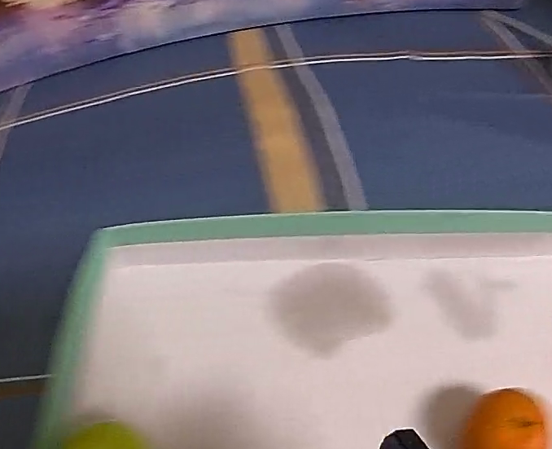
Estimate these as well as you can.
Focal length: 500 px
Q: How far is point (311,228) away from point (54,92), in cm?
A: 27.2 centimeters.
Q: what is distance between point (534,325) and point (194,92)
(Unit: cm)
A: 26.6 centimeters.
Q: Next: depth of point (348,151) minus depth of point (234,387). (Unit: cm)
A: 8.7 centimeters.
